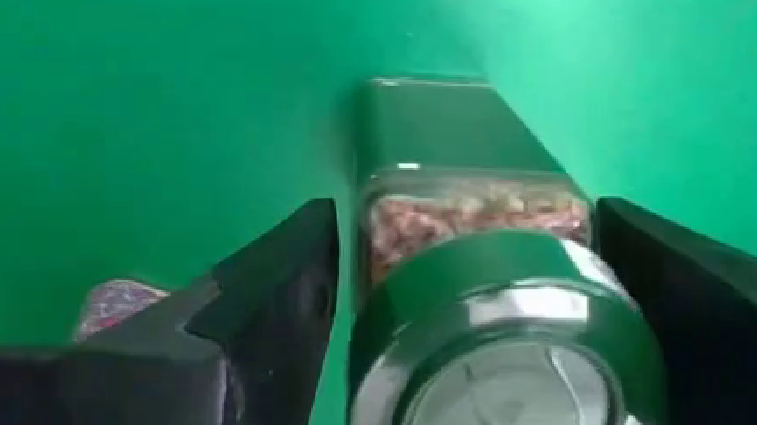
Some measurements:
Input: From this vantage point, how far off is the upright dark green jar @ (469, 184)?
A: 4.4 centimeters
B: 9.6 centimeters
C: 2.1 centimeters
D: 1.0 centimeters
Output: B: 9.6 centimeters
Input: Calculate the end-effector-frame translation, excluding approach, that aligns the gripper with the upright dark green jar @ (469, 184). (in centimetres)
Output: left by 0.3 centimeters and up by 1.3 centimeters
